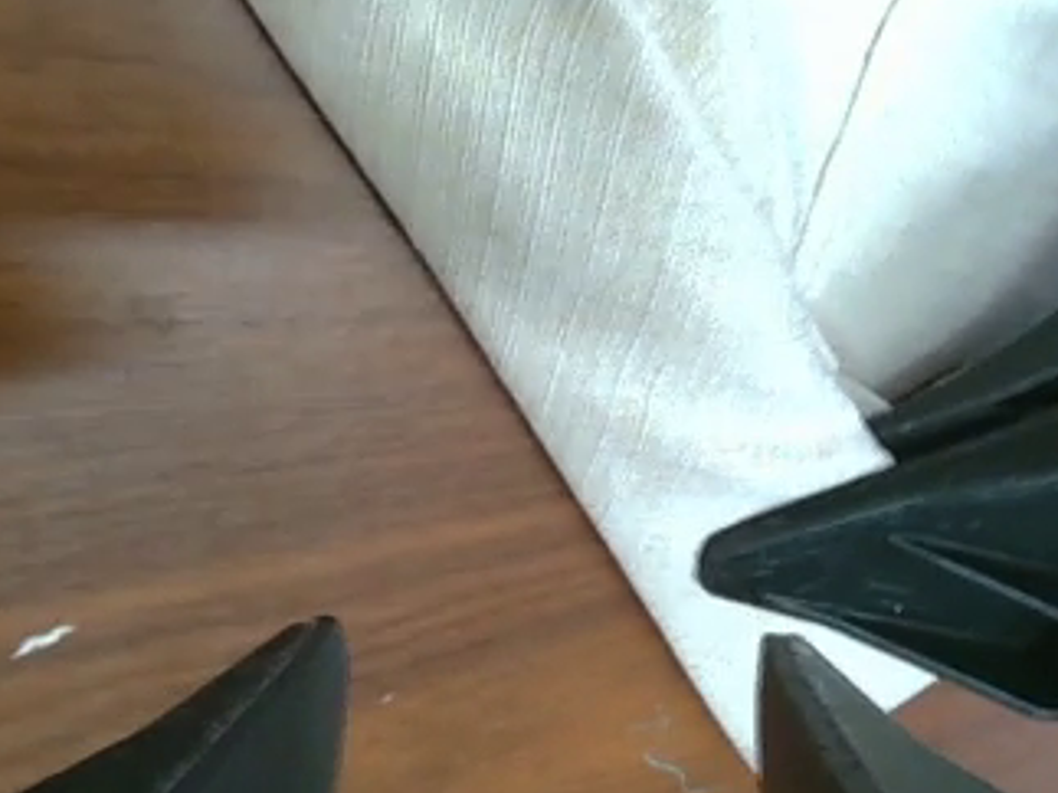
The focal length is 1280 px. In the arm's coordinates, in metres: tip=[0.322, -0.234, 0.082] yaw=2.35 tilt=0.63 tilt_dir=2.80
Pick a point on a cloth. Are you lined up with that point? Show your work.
Cloth: at (774, 8)
Going straight down, the gripper lands at: (311, 389)
Offset right in the image ≈ 0.084 m
Offset up in the image ≈ 0.046 m
Image right, in the arm's axes = (cos(yaw), sin(yaw)) = (cos(2.35), sin(2.35)) = (-0.703, 0.711)
Image up, in the arm's axes = (-sin(yaw), cos(yaw)) = (-0.711, -0.703)
Move = offset right * image right + offset up * image up = 0.084 * (-0.703, 0.711) + 0.046 * (-0.711, -0.703) = (-0.092, 0.027) m
Target = tip + move = (0.322, -0.234) + (-0.092, 0.027) = (0.230, -0.207) m
Length of the move = sqrt((-0.092)^2 + 0.027^2) = 0.096 m
Lined up (within 0.02 m)? 0.096 >= 0.02, so no
